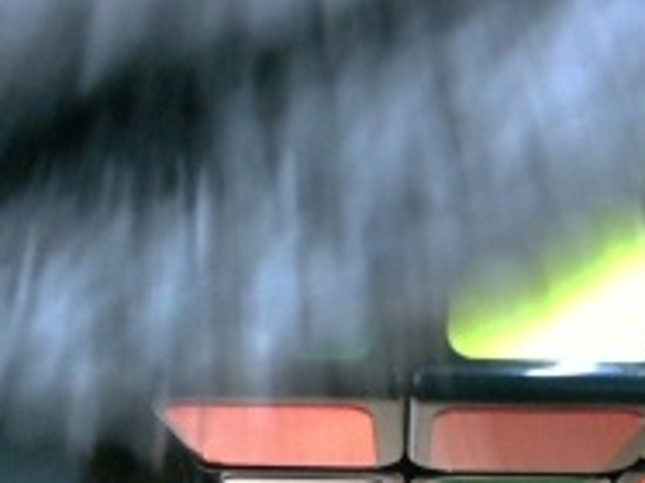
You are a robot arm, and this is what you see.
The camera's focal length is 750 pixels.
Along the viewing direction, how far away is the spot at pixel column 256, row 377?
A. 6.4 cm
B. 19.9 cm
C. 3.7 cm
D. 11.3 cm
A. 6.4 cm

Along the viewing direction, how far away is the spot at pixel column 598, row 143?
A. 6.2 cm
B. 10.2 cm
A. 6.2 cm

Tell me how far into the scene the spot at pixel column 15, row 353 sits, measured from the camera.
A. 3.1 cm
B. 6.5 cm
B. 6.5 cm

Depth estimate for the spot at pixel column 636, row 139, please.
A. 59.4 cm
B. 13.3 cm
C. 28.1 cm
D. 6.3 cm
D. 6.3 cm

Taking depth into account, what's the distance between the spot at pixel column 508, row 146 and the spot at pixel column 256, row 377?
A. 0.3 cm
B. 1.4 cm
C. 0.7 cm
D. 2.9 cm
D. 2.9 cm

